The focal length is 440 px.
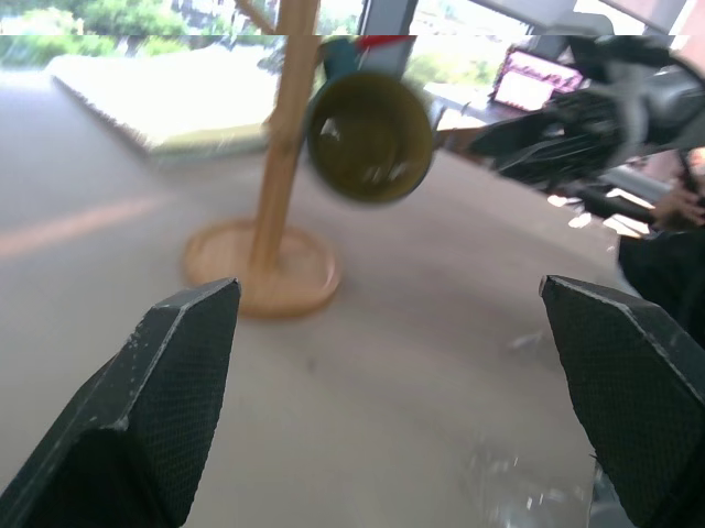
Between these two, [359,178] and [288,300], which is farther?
[288,300]

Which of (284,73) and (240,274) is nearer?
(284,73)

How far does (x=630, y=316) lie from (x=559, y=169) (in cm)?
28.8

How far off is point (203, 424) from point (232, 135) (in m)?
0.48

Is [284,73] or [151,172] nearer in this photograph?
[284,73]

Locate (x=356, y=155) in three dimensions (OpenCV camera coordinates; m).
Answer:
(0.002, -0.068, 0.264)

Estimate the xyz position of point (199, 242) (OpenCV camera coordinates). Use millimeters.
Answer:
(-122, -20, 347)

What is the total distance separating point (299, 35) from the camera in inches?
9.66

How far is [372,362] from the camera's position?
11.67 inches

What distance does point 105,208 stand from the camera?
1.211 ft

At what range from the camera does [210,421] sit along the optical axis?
81 mm

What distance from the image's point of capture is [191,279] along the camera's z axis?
0.31 m

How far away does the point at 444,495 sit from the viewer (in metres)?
0.23

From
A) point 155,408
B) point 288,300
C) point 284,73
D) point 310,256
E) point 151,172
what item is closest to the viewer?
point 155,408

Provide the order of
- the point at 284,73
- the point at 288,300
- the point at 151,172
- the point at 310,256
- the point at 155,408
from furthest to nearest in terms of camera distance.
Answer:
the point at 151,172
the point at 310,256
the point at 288,300
the point at 284,73
the point at 155,408

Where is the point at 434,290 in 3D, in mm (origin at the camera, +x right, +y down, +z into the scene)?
(74, 22, 394)

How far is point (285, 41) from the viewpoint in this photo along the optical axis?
9.86 inches

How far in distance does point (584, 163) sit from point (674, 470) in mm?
306

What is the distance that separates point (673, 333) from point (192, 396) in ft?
0.26

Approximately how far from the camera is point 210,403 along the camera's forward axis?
81 millimetres

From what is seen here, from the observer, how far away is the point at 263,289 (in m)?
0.32

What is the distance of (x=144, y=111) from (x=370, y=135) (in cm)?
38.4

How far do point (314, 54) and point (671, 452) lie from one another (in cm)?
25.2
